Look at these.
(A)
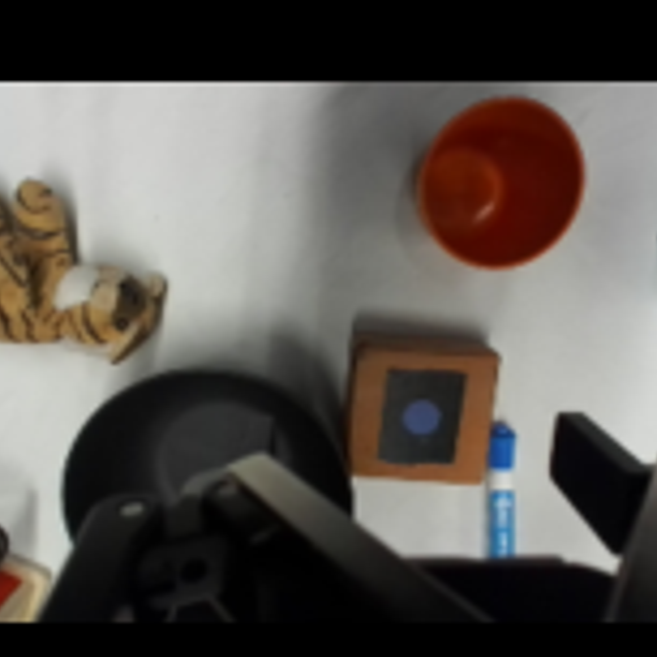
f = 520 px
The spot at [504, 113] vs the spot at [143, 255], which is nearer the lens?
the spot at [504, 113]

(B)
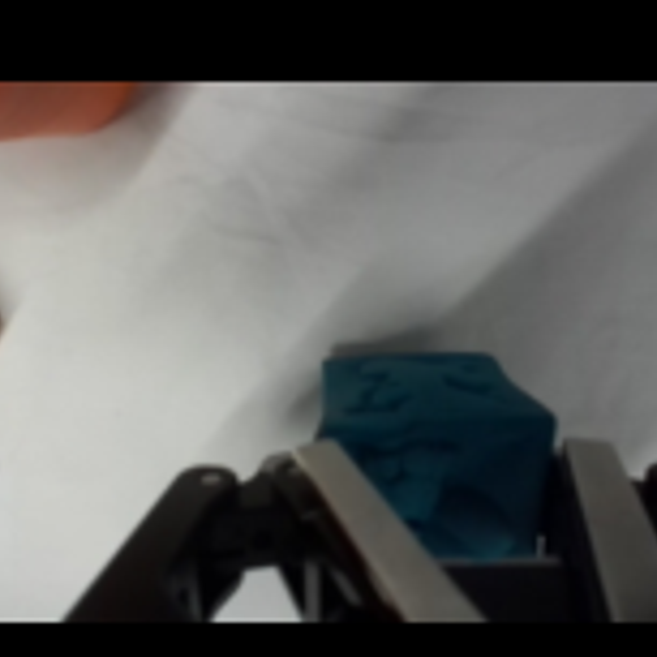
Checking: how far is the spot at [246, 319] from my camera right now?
approx. 18.2 centimetres

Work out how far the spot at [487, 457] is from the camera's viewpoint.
approx. 12.3 centimetres

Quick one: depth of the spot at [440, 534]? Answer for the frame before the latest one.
approx. 37.5 centimetres

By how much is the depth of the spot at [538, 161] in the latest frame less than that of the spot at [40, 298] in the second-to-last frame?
13.3 centimetres

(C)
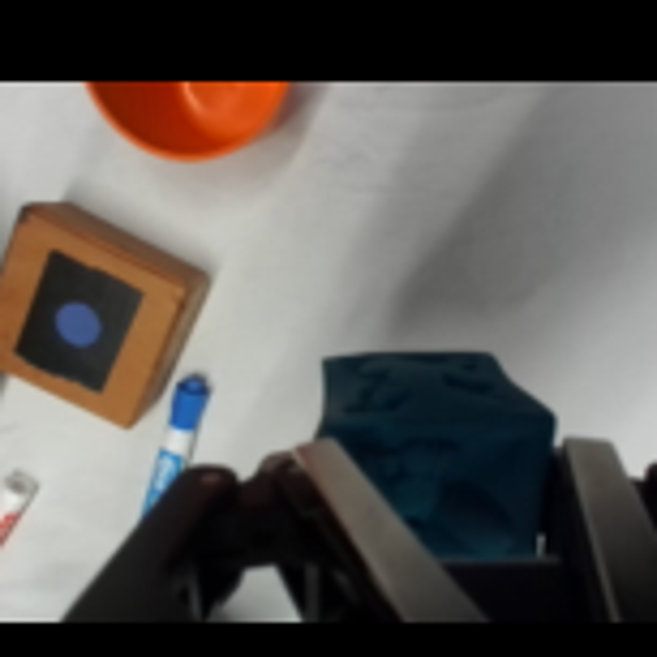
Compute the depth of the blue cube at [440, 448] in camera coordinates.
approx. 12.3 centimetres

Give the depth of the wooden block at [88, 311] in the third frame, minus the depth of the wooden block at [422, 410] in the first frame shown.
-6.9 centimetres

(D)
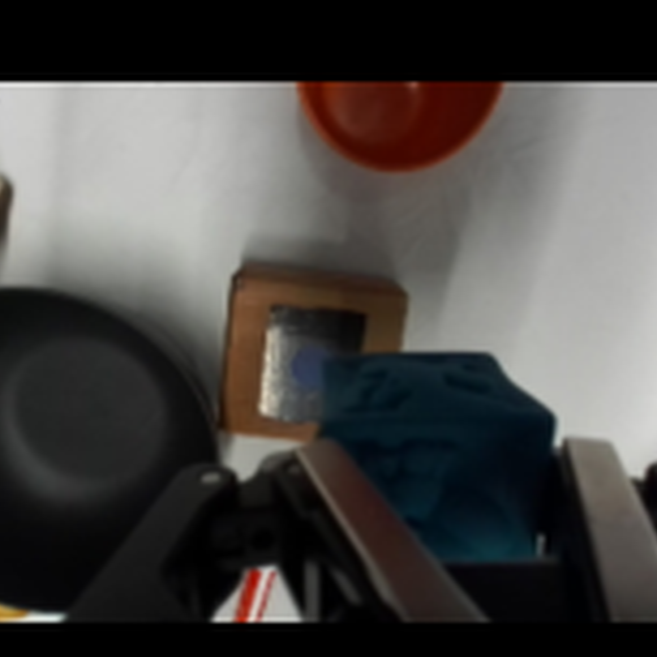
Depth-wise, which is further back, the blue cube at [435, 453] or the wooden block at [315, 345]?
the wooden block

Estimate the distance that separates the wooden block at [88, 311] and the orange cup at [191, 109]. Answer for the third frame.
approx. 11.2 centimetres

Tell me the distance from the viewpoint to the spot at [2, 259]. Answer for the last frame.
approx. 28.4 centimetres

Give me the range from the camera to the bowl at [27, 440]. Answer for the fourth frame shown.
approx. 30.4 centimetres

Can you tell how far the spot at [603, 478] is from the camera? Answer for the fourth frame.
approx. 9.9 centimetres

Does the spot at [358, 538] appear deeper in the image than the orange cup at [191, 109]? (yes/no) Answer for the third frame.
no

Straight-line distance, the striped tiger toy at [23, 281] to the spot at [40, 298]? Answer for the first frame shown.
approx. 1.8 centimetres

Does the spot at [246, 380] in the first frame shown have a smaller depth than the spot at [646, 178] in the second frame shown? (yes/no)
no

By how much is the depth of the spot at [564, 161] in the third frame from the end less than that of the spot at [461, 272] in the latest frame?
12.7 centimetres

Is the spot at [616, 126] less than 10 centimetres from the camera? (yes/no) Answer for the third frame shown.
no

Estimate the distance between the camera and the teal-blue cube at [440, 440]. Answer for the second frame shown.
approx. 12.3 centimetres

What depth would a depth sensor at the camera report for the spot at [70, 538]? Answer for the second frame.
approx. 20.4 centimetres

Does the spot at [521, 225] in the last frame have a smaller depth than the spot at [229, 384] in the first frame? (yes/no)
yes

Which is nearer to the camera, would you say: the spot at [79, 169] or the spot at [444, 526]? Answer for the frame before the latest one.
the spot at [444, 526]

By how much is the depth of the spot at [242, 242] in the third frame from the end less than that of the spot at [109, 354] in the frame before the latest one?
8.1 centimetres

